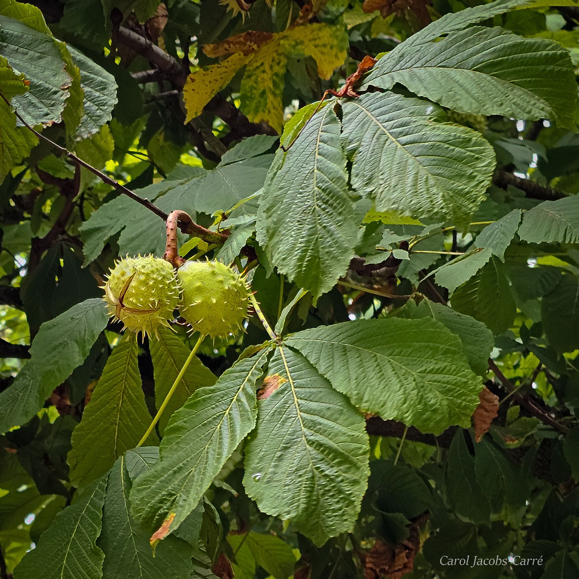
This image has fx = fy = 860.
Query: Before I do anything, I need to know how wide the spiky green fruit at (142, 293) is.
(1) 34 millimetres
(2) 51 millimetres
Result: (2) 51 millimetres
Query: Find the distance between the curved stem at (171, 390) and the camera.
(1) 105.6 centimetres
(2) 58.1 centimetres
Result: (2) 58.1 centimetres
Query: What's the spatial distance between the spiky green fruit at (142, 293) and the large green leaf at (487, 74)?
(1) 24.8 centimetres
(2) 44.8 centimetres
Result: (1) 24.8 centimetres
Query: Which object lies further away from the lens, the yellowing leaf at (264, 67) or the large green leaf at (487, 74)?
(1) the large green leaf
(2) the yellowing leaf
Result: (2) the yellowing leaf
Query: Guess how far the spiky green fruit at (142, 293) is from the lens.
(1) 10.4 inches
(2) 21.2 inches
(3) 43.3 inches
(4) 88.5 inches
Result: (2) 21.2 inches
